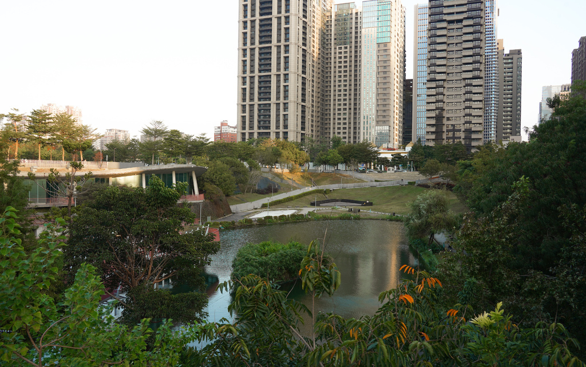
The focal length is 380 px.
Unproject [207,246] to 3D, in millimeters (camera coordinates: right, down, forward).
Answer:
(-3466, 2562, 15289)

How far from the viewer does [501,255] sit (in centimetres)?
1021

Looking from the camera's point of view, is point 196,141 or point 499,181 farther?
point 196,141

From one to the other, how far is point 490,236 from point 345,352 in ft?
24.0

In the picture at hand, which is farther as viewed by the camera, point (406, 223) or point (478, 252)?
point (406, 223)

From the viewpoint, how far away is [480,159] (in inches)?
1700

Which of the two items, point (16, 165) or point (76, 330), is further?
point (16, 165)

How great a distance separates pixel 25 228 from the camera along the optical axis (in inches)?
544

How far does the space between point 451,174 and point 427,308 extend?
6658cm

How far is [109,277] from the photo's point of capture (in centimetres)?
1579

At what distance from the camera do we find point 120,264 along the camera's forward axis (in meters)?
14.9

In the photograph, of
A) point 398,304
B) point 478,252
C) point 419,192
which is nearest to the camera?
point 398,304

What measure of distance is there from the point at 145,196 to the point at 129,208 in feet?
2.53

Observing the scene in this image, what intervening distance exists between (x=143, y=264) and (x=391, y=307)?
1330 cm

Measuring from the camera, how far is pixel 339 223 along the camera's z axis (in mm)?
50219

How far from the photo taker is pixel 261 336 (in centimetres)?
607

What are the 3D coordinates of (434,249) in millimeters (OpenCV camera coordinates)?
(12500, 5857, 33438)

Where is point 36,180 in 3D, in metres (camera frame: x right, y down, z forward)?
(-24.49, -0.30, 36.00)

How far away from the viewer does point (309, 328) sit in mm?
17188

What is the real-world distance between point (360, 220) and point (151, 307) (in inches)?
1668

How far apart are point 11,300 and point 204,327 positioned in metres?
3.04

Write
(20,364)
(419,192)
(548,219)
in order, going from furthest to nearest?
(419,192) > (548,219) > (20,364)

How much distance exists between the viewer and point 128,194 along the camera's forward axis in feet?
49.9
